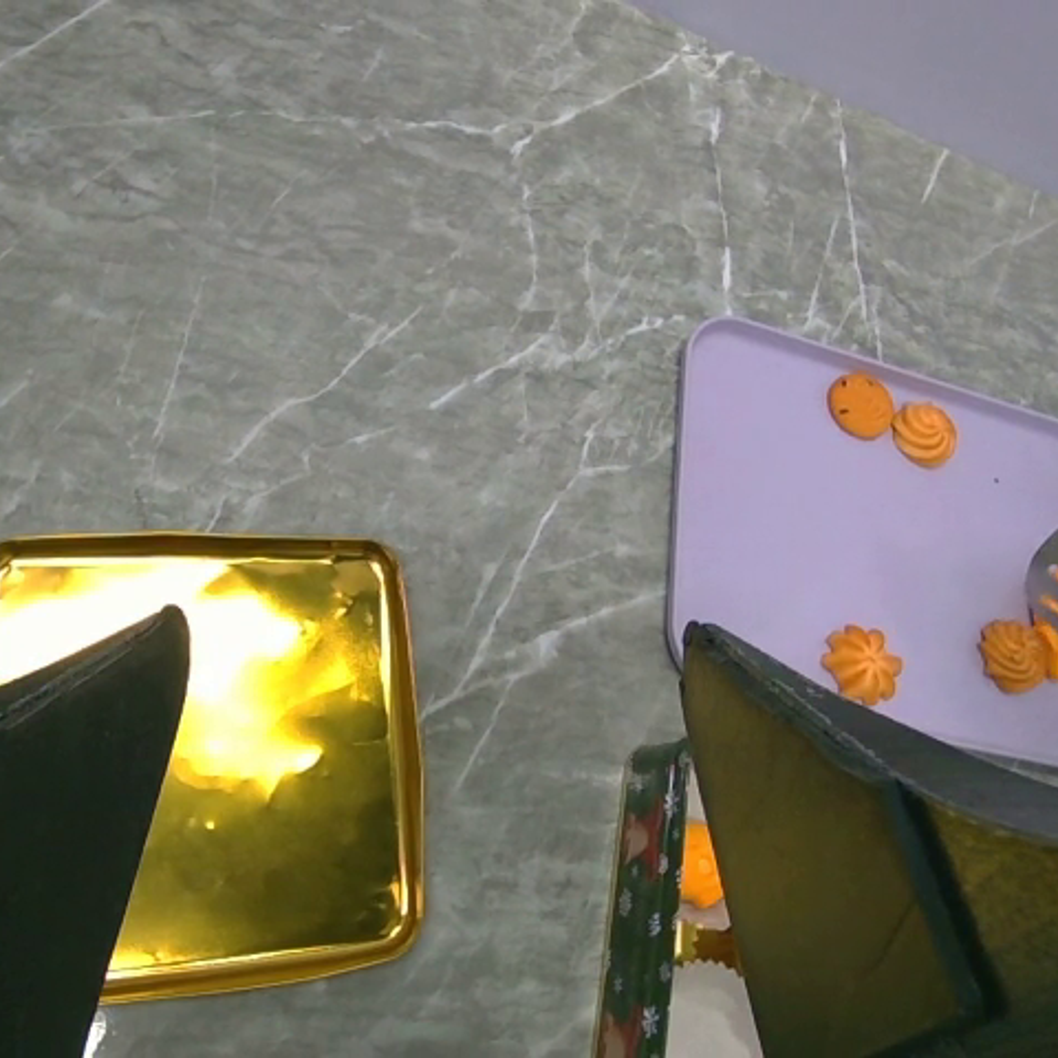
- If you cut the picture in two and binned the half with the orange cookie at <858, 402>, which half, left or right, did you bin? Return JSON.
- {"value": "right"}
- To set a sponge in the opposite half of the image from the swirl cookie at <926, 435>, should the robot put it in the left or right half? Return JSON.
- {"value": "left"}
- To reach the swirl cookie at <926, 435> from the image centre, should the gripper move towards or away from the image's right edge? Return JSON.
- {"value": "towards"}
